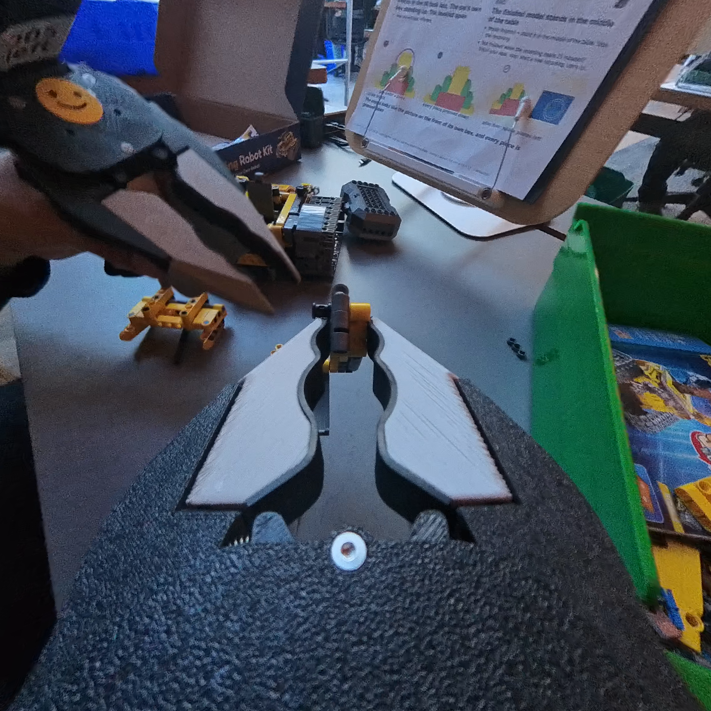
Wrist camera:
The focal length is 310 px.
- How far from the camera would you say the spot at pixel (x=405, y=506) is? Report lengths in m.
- About 0.073 metres
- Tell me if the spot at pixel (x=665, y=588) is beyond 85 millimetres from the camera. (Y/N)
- Y
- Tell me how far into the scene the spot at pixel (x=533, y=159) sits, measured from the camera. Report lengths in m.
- About 0.314 metres
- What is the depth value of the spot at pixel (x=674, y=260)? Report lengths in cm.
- About 25.7 centimetres
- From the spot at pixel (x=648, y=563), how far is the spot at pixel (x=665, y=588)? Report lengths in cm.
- About 11.9 centimetres
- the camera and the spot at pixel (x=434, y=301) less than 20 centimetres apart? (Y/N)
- N
